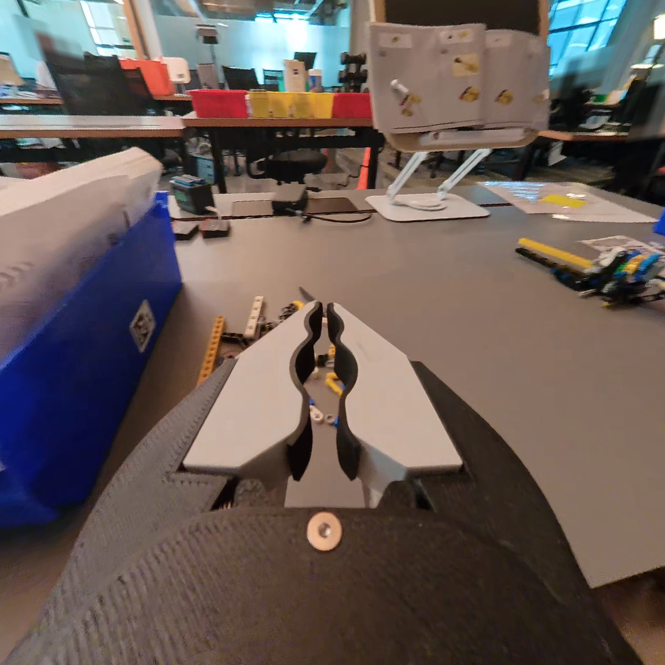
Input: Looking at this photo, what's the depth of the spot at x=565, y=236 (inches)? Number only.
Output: 20.4
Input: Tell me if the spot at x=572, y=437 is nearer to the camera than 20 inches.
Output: Yep.
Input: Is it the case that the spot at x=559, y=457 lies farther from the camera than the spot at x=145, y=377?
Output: Nope.
